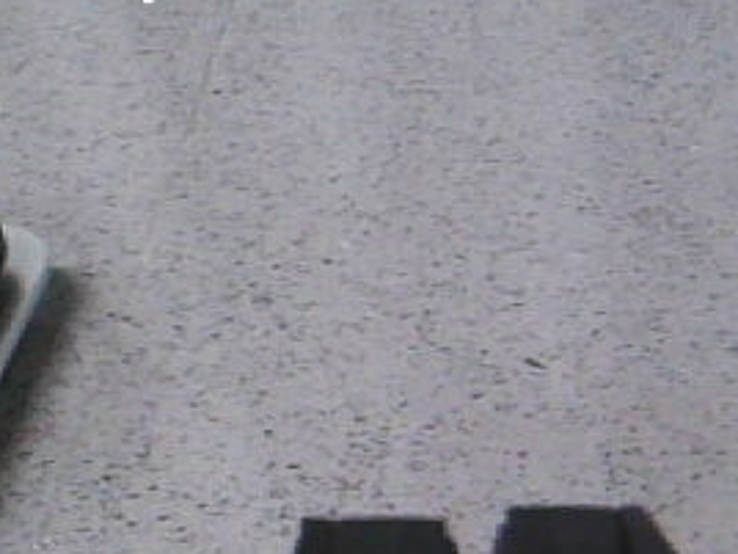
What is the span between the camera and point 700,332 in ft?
1.23

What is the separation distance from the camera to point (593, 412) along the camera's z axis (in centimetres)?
35.6

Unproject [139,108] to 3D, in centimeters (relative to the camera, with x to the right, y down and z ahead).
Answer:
(-8.4, -6.1, 49.9)

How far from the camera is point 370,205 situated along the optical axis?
439 millimetres

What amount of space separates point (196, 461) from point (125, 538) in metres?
0.03

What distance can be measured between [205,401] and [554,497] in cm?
10.2

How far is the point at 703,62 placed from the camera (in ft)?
1.57

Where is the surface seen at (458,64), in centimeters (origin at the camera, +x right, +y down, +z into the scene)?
(3.3, -7.8, 49.7)

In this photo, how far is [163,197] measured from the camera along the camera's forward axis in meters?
0.46

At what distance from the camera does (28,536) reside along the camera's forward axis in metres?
0.35

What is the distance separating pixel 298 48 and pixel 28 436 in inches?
8.06

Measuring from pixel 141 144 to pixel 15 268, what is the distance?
0.318ft

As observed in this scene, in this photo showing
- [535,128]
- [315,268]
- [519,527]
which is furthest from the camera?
[535,128]

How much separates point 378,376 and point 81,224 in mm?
128

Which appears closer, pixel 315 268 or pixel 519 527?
pixel 519 527

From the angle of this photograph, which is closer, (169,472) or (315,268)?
(169,472)

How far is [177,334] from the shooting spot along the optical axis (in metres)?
0.40

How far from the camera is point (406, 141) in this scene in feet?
1.52

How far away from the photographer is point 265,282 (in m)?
0.41

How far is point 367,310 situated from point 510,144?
0.09 meters

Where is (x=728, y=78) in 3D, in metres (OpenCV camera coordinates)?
(0.127, -0.070, 0.470)

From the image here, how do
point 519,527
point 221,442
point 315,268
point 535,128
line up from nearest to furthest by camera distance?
1. point 519,527
2. point 221,442
3. point 315,268
4. point 535,128

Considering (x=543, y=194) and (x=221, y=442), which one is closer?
(x=221, y=442)
